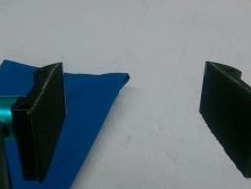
Prompt: i need the depth for the cloth located at [88, 99]
Options: 20 in | 5 in | 10 in
Response: 10 in

Prompt: i need the depth for pixel [189, 122]
Options: 27 in | 16 in | 9 in
Response: 9 in

Prompt: i need the depth for pixel [31, 4]
Options: 6 in | 31 in | 10 in | 17 in
Response: 17 in

Prompt: i need the depth for pixel [175, 99]
Options: 19 in | 10 in
Response: 10 in

Prompt: i need the depth for pixel [34, 15]
Options: 16 in | 8 in
Response: 16 in

Prompt: i need the depth for pixel [206, 9]
Options: 7 in | 14 in
Response: 14 in

Prompt: Less than 7 in between the lens and pixel [95, 109]?
Options: No | Yes
Response: No

